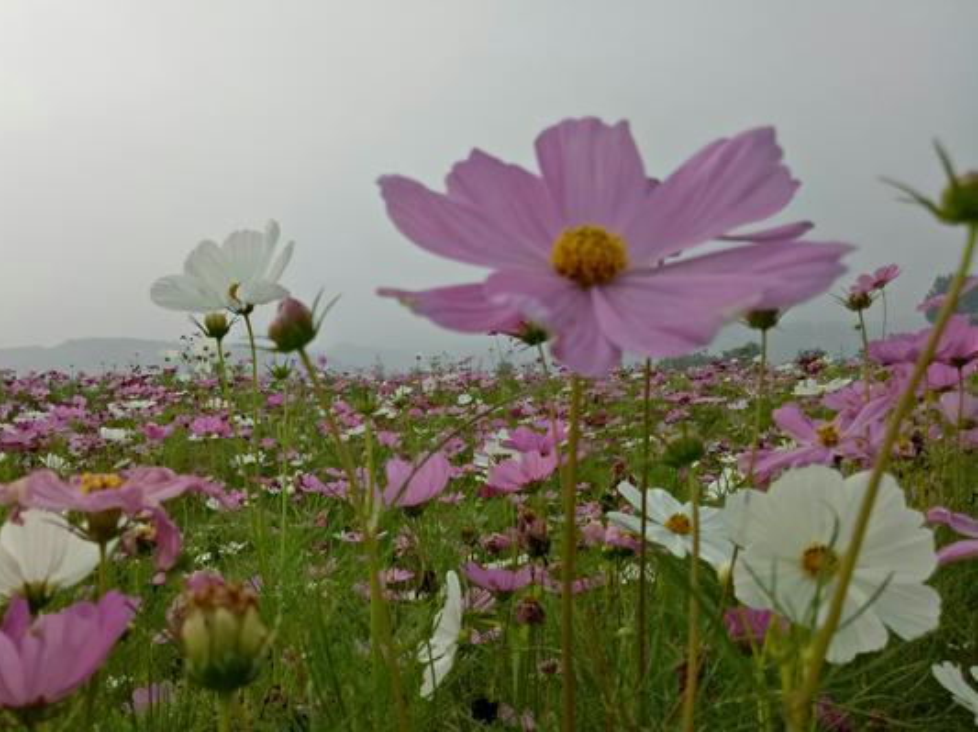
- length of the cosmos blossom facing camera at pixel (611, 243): 91 mm
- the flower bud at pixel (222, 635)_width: 16 mm
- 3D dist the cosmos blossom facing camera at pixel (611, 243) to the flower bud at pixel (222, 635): 111 mm
